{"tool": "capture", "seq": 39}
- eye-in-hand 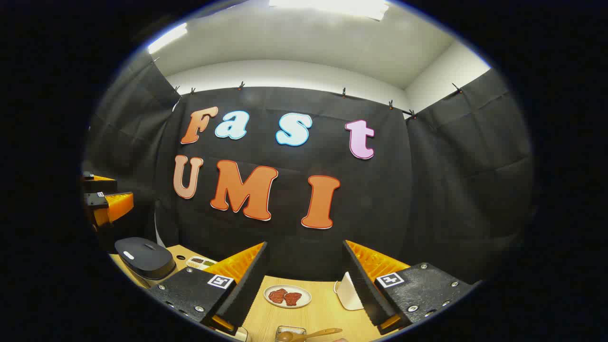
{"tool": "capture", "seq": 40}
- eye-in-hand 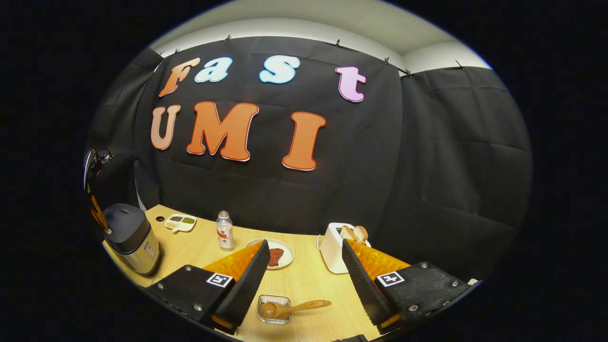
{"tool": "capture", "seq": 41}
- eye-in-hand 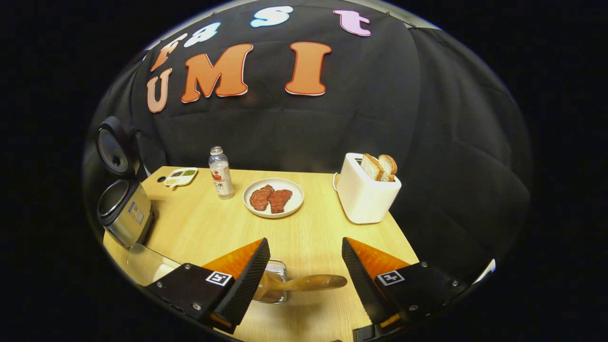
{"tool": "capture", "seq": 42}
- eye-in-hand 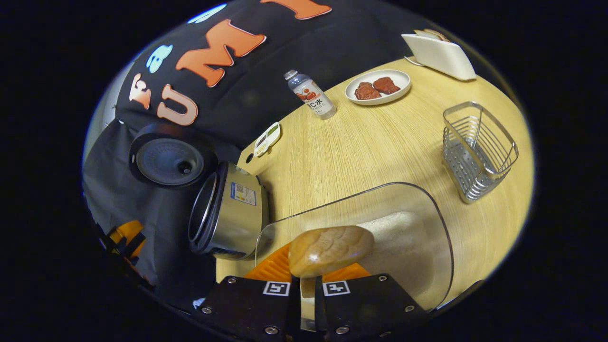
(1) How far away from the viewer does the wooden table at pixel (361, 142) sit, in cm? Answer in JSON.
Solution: {"result_cm": 28.5}
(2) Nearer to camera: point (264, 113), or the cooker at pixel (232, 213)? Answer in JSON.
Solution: {"result": "cooker at pixel (232, 213)"}
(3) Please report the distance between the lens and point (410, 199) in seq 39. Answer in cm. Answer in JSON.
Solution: {"result_cm": 75.0}
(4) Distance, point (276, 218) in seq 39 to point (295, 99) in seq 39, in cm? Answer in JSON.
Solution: {"result_cm": 80.2}
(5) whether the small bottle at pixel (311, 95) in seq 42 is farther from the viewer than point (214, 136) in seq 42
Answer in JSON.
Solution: {"result": false}
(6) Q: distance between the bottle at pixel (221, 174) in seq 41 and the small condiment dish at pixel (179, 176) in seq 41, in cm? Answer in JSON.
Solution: {"result_cm": 33.4}
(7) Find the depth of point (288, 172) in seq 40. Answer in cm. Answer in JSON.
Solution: {"result_cm": 69.7}
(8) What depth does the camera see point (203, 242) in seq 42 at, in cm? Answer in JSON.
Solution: {"result_cm": 20.4}
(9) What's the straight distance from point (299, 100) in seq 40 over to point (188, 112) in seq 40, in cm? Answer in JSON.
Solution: {"result_cm": 58.0}
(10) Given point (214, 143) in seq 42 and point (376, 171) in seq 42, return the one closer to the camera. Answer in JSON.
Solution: {"result": "point (376, 171) in seq 42"}
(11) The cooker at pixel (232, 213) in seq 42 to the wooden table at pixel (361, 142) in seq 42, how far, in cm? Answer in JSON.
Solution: {"result_cm": 28.2}
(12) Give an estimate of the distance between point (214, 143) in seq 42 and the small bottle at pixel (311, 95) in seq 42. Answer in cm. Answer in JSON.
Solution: {"result_cm": 71.9}
